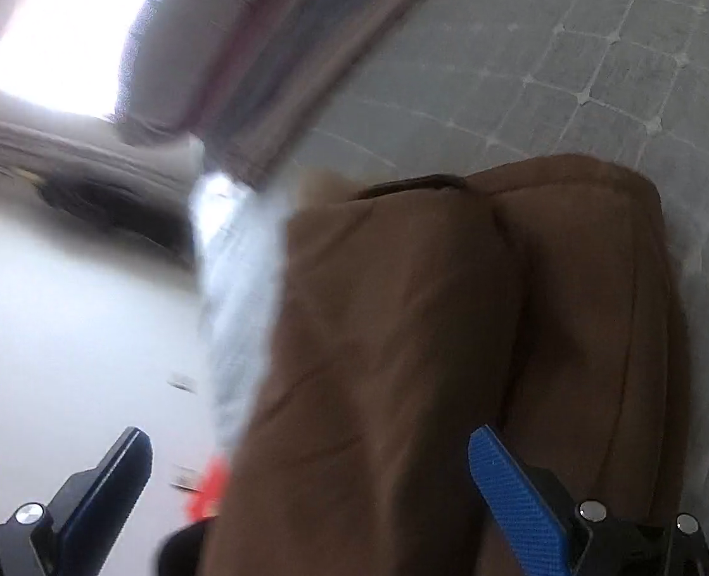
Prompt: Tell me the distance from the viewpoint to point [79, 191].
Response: 1.95 m

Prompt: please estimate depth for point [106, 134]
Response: 2.03 m

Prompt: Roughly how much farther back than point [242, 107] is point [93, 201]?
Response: 1.18 m

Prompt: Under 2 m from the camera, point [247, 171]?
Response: yes

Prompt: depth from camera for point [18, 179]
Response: 1.80 m

